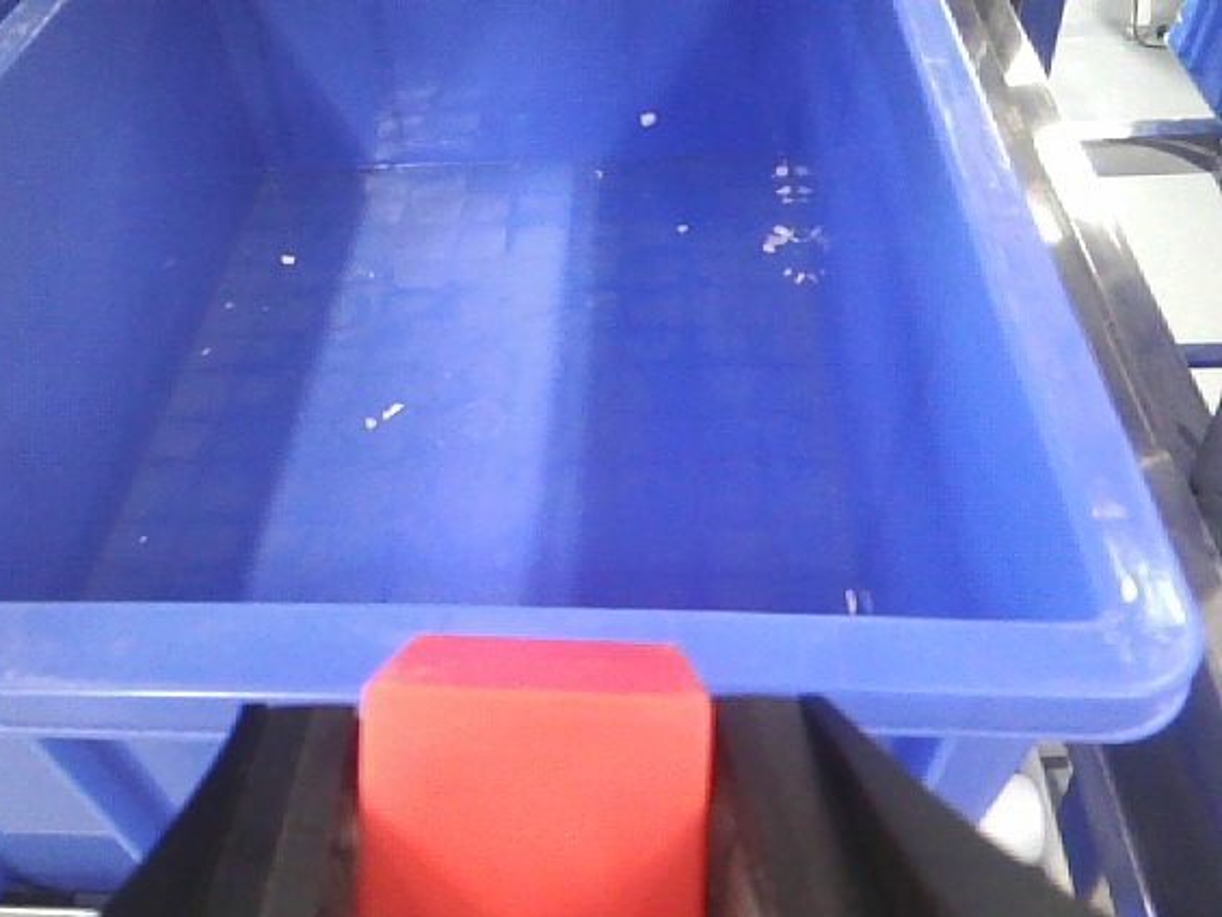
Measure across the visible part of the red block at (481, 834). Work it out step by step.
Physical size: about 3.2 cm
Edges: (358, 831), (706, 841)
Size in the image = sqrt((706 - 358)^2 + (841 - 831)^2) = 348 px
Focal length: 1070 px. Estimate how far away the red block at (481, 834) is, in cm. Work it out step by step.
Distance = focal length * physical size / size in the image = 1070 * 3.2 / 348 = 9.8 cm
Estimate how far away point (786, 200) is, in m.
0.596
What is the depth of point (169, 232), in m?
0.526
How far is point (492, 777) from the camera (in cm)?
9.8
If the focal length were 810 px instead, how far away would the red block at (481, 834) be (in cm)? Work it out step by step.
Distance = focal length * physical size / size in the image = 810 * 3.2 / 348 = 7.4 cm
